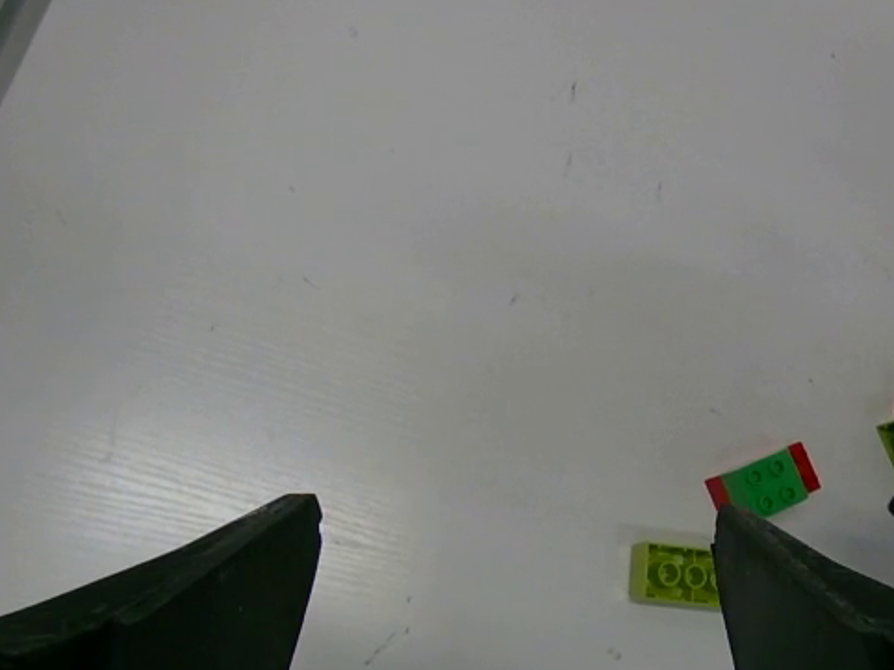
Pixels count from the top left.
which way should the gripper go, right or left, to line up with the green lego near (770, 485)? right
Along the camera's axes, how far is it from the yellow-green lego near (672, 576) to the green lego near (770, 485) in each of left/right, up/down and forward/back? right 2.2 inches, up 2.0 inches and forward 0.2 inches
